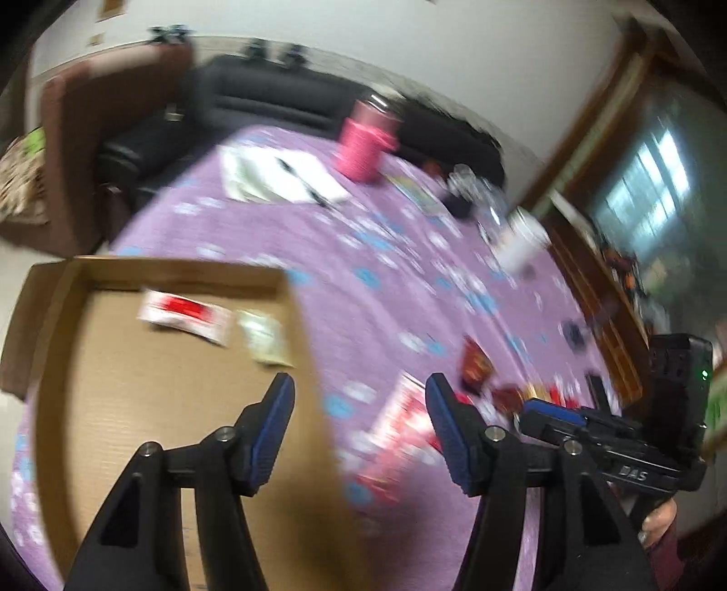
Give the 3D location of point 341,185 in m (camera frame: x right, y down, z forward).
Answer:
(-0.033, -0.204, 0.446)

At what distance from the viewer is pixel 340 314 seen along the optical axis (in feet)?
0.91

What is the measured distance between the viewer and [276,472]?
0.16m

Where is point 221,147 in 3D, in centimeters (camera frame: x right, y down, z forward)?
(-24.3, -27.7, 38.8)

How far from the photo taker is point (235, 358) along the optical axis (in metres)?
0.20

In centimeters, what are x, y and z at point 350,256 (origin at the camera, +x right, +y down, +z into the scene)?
(-1.3, -6.0, 33.6)

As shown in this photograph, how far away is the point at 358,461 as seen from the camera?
0.635ft

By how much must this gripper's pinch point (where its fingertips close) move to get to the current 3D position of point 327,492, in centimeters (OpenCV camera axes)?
(-2.1, 8.5, 2.0)

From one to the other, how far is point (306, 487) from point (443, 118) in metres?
1.65

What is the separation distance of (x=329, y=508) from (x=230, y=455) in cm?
11.9

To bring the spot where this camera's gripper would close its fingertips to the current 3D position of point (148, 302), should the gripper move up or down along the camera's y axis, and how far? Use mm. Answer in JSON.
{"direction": "up", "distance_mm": 38}

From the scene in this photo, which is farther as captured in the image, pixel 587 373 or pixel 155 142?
pixel 155 142

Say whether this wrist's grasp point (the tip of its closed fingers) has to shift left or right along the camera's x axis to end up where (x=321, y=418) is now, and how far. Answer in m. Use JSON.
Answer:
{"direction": "left", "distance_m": 0.026}

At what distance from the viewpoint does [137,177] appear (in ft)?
2.39

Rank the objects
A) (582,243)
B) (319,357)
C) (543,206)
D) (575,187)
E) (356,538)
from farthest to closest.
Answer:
(543,206) → (575,187) → (582,243) → (319,357) → (356,538)

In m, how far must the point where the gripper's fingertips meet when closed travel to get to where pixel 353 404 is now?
0.10

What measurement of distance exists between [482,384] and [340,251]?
227mm

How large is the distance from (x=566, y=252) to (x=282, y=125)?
1512 mm

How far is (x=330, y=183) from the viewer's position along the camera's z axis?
0.43 meters

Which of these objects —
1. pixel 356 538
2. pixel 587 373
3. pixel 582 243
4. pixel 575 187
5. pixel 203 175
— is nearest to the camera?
pixel 356 538

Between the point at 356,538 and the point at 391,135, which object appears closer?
the point at 356,538

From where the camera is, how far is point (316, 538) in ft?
0.46

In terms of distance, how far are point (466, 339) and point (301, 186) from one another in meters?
0.32

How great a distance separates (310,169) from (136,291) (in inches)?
13.90

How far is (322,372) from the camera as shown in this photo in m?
0.23

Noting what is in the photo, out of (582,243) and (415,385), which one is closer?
(415,385)

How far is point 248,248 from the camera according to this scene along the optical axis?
0.919 ft
